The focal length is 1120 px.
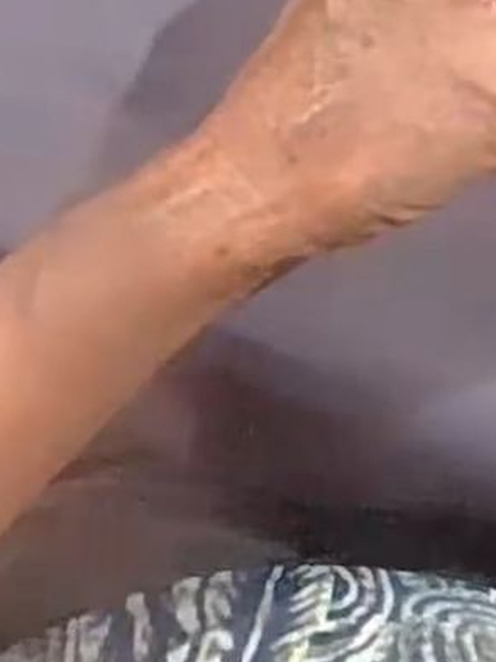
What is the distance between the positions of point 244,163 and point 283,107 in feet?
0.045

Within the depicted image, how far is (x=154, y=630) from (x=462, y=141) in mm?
180

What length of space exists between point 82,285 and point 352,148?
0.206 ft

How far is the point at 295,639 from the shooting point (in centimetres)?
31.0

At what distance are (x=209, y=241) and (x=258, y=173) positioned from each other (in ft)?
0.056

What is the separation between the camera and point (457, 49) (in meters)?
0.219

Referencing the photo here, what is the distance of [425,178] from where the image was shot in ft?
0.741

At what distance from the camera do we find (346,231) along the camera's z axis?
0.752ft

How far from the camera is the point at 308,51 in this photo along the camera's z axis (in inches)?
8.92

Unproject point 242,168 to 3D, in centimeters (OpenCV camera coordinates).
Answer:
(-0.1, -3.3, 22.7)

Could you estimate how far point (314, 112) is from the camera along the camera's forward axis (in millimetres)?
221

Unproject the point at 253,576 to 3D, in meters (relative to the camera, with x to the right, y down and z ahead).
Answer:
(0.002, 0.075, 0.347)

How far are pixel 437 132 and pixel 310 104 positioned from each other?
0.026 m

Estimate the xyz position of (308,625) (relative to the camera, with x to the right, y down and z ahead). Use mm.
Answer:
(17, 81, 314)

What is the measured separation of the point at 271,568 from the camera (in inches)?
13.80

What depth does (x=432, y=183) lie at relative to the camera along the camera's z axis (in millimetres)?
227

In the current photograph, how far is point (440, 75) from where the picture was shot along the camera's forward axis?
8.67 inches
